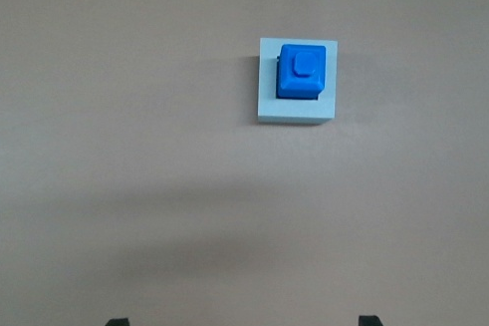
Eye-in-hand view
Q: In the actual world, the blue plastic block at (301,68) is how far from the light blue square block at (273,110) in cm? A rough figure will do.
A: 8 cm
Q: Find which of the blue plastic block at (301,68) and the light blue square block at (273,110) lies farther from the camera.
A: the light blue square block
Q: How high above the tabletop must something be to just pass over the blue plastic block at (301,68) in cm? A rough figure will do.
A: 14 cm
